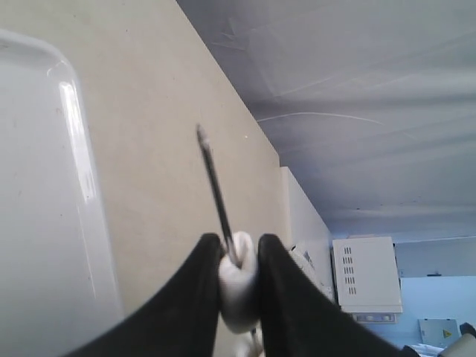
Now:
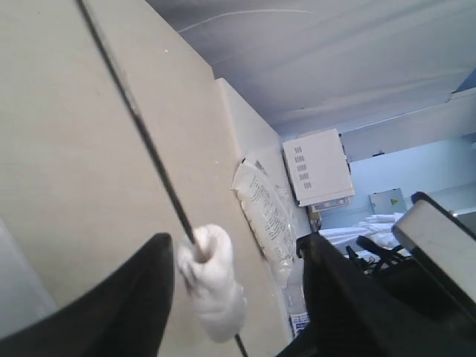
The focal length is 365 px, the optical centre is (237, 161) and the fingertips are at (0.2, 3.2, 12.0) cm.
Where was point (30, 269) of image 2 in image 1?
[118, 297]
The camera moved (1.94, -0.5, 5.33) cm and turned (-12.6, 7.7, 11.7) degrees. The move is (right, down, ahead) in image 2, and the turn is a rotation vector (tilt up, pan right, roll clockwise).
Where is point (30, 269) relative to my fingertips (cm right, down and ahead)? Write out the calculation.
Match in image 1: (118, 297)
Lens distortion: small
Without the rotation = (118, 297) rotated by (12.6, -7.7, -11.7) degrees = (93, 241)
Parallax in x = 93 - 30 = 63 px
Pixels from centre = 93 - 237 = -144 px
Depth = (focal length * move right - pixels from centre * move ahead) / parallax = (365 * 1.94 - (-144) * 5.33) / 63 = (708.1 - (-767.52)) / 63 = 1475.62 / 63 = 23.4 cm
Right of the camera = (x - centre x) * depth / focal length = (30 - 237) * 23.4 / 365 = -13.3 cm
Down from the camera = (y - centre y) * depth / focal length = (269 - 161) * 23.4 / 365 = 6.9 cm
From the fingertips = (right, down, depth) - fingertips = (-13.3, 6.9, 23.4) - (0.2, 3.2, 12.0) = (-13.5, 3.7, 11.4) cm
Would the fingertips close on that exact spot? no
